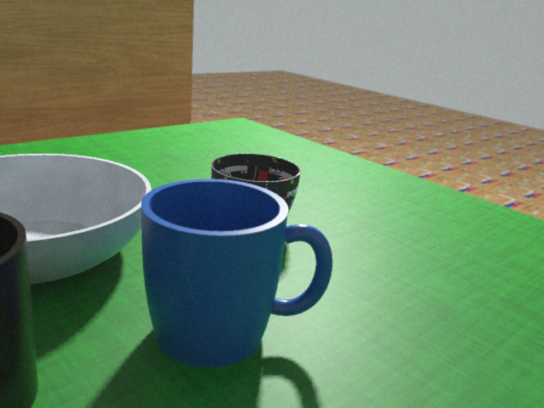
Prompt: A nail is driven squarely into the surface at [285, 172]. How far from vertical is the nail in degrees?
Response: 85

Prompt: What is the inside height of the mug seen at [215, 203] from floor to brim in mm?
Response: 77

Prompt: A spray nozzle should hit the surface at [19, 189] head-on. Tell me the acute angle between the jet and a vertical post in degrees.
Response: 54

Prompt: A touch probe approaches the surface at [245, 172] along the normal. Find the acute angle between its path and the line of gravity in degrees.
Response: 81

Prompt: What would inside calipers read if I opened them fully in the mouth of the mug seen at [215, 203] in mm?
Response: 70

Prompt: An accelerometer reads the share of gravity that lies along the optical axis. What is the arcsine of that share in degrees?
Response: 22

